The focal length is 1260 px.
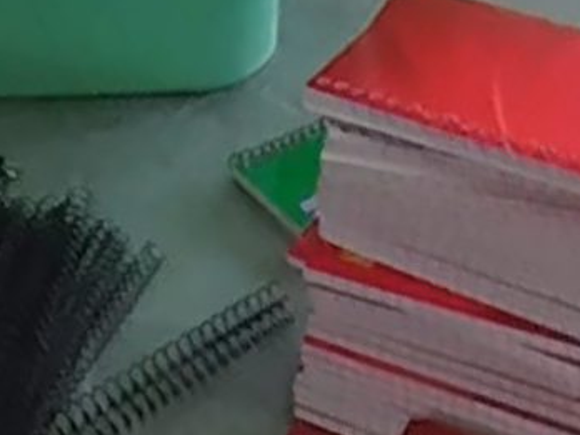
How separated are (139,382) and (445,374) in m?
0.137

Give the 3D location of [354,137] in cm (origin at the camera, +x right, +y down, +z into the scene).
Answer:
(2.1, -2.6, 41.4)

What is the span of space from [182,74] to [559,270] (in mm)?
341

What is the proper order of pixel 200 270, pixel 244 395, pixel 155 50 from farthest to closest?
pixel 155 50
pixel 200 270
pixel 244 395

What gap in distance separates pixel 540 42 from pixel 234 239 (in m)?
0.212

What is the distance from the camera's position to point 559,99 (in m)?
0.415

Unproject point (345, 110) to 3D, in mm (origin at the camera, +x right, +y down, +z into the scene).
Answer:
(18, -35, 413)

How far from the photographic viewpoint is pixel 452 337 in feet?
1.465

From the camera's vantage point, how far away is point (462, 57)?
1.415 feet

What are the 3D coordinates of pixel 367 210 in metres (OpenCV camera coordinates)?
(0.026, -0.002, 0.432)

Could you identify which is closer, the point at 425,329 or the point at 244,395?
the point at 425,329

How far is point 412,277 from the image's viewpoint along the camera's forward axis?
0.443m

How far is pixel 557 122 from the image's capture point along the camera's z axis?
0.401 meters

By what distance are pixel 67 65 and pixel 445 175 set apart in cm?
34.4

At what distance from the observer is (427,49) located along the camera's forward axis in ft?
1.419

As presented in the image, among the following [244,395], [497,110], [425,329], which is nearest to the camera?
[497,110]

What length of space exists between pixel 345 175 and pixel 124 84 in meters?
0.307

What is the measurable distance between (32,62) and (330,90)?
1.068 ft

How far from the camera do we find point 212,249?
0.602m

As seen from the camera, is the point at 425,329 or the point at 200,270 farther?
the point at 200,270

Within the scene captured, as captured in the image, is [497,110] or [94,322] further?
[94,322]

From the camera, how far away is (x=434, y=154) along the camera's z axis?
1.327 feet

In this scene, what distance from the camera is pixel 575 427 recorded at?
0.446 metres
